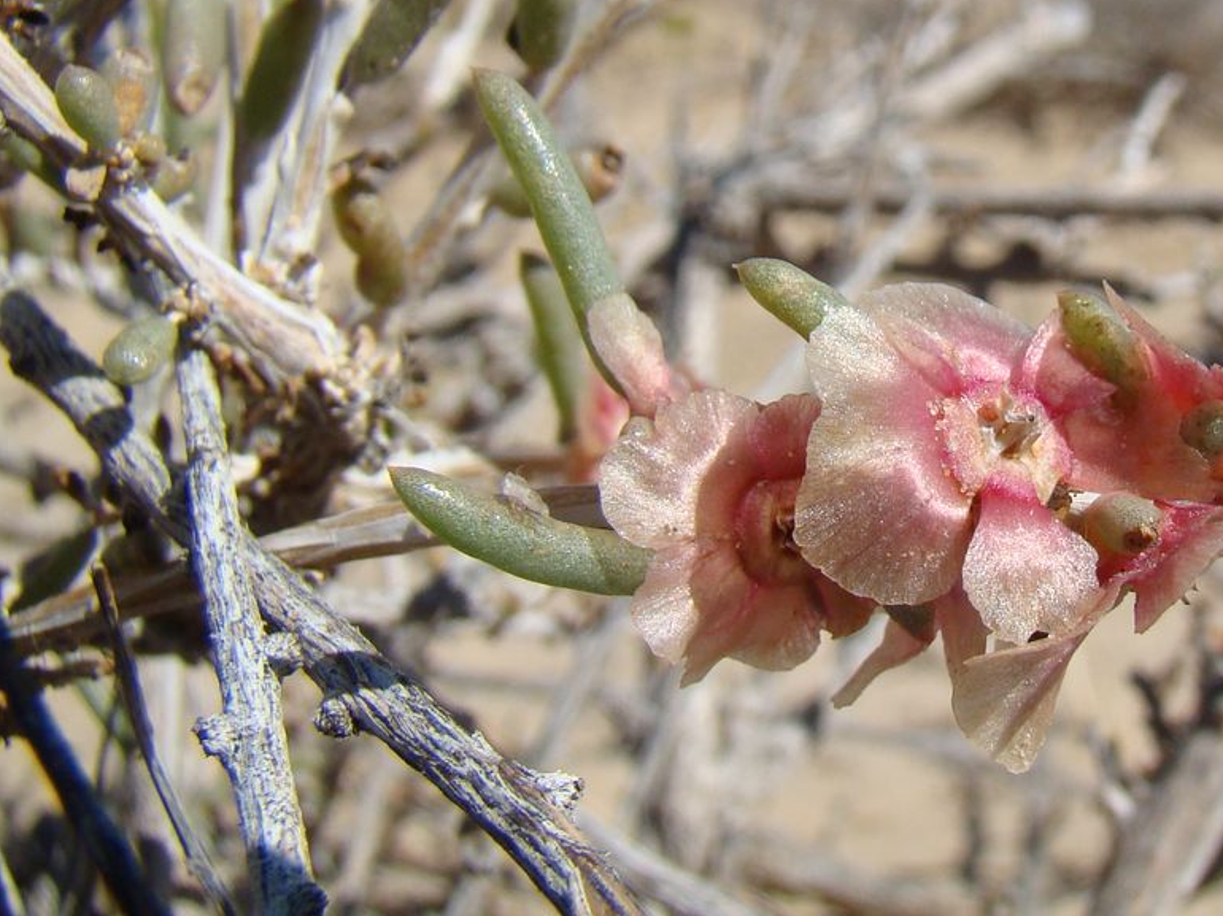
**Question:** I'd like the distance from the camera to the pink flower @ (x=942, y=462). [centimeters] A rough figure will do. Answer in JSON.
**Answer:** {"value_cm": 7}

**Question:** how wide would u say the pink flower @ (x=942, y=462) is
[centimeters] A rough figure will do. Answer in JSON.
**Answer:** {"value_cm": 1}

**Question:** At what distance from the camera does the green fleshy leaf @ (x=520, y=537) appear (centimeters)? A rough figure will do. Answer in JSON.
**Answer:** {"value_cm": 7}

